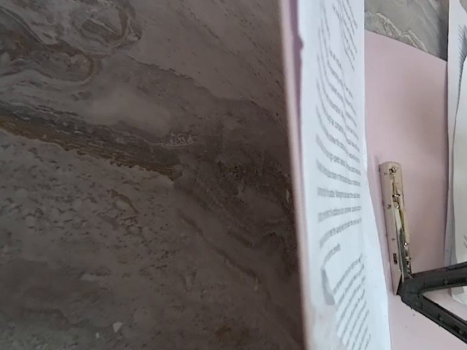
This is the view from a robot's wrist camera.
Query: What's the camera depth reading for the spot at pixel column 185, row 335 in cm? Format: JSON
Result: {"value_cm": 18.9}
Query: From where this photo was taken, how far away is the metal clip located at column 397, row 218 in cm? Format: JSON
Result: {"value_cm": 30.2}
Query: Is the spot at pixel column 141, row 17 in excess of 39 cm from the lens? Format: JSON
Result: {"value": false}
